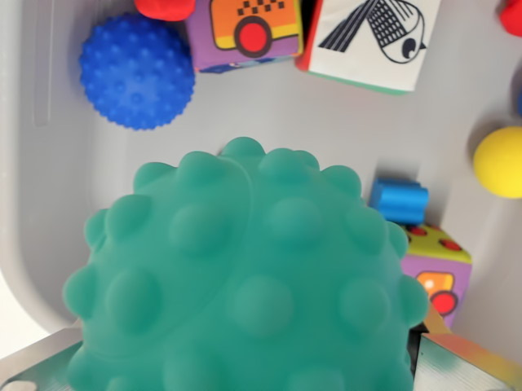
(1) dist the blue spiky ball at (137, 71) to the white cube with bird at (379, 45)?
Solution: 16.9 centimeters
